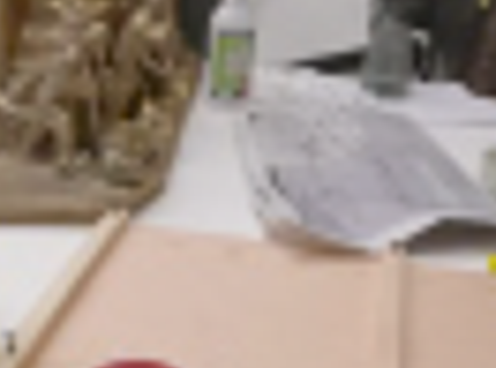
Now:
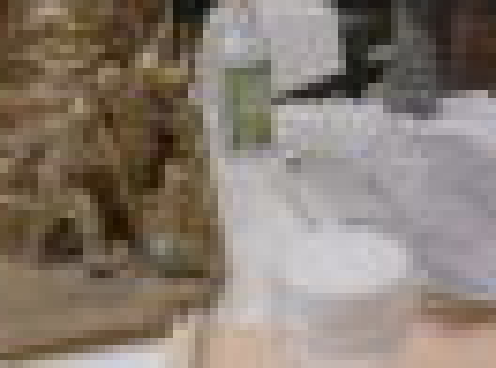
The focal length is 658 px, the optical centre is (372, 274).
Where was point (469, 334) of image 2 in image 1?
[315, 263]
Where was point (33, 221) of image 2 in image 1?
[30, 128]
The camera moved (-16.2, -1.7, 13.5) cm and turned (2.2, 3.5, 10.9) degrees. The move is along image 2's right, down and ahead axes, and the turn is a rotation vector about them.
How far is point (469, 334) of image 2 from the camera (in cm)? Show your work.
Match in image 1: (315, 263)
Lens distortion: small
With the camera's turn undone = (315, 263) rotated by (-2.2, -3.5, -10.9) degrees = (276, 303)
Parallax in x = 276 - 469 = -193 px
Pixels from centre = 276 - 372 = -96 px
Depth = (focal length * move right - pixels from centre * move ahead) / parallax = (658 * (-16.2) - (-96) * 13.5) / (-193) = (-10659.6 - (-1296)) / (-193) = -9363.6 / (-193) = 48.5 cm
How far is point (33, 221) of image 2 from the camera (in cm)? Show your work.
Match in image 1: (30, 128)
Lens distortion: too large to triangulate
Depth by eye ≈ 48.1 cm
